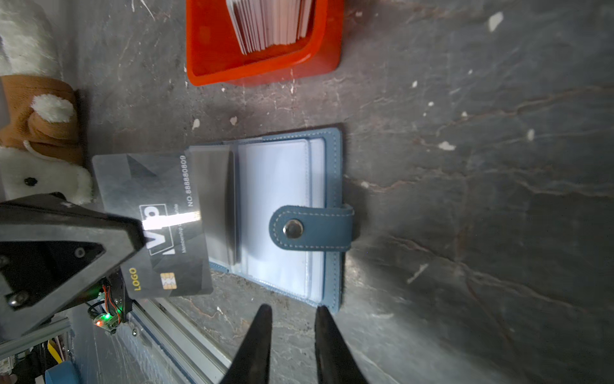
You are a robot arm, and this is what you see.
[request] What left-right shift would put the TCP in line with the orange tray at (218, 63)?
A: left: 0.048 m
B: right: 0.048 m
[reply] A
[request] camera view, up or down, to get the fingers pointed at the orange tray at (218, 63)
A: up
B: down
[reply] A
[request] Determine the axial distance between the fingertips and the orange tray at (218, 63).
A: 0.369 m
B: 0.196 m
C: 0.104 m
[reply] C
